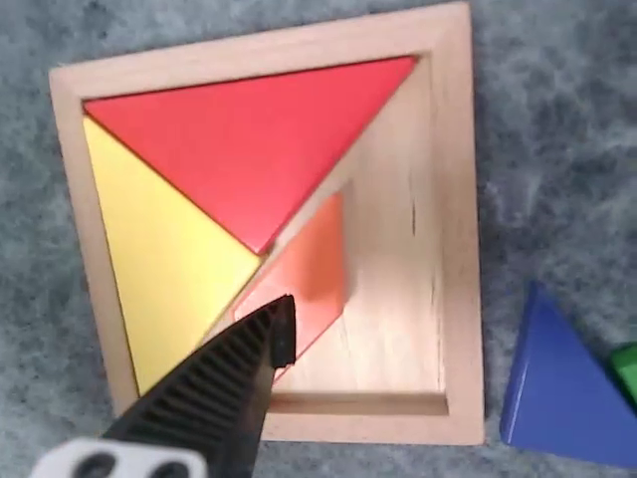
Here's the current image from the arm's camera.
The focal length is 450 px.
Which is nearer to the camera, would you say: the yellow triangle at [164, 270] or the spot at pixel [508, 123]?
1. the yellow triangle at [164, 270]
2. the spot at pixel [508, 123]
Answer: 2
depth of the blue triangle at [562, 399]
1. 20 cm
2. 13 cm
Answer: 2
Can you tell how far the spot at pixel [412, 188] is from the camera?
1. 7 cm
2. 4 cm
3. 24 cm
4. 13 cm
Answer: 4
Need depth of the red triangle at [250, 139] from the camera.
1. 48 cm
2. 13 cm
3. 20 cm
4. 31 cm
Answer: 2
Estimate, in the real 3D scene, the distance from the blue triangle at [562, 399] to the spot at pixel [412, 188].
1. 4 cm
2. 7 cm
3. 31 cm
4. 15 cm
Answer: 2
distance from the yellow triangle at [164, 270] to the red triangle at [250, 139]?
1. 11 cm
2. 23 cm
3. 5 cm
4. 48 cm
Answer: 3
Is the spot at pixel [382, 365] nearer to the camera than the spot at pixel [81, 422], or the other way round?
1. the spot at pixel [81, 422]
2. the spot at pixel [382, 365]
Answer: 2
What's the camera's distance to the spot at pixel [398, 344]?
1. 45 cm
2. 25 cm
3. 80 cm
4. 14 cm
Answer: 4
